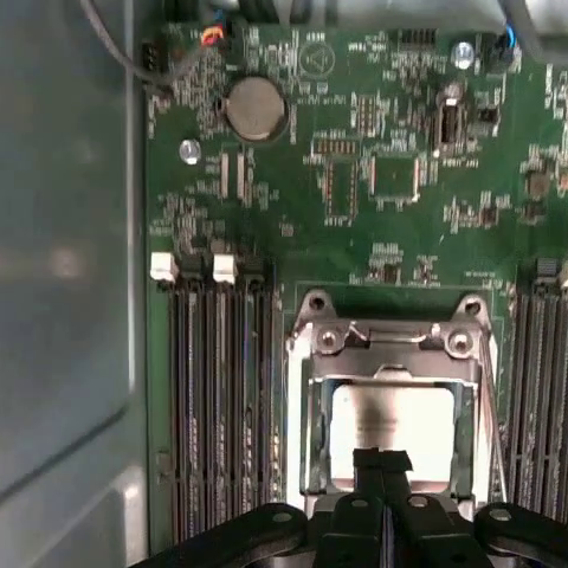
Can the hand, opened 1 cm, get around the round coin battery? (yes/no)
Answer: no
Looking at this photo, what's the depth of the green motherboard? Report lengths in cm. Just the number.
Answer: 16.8
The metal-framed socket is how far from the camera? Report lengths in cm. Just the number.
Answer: 16.7
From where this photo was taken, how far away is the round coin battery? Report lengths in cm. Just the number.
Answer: 16.0
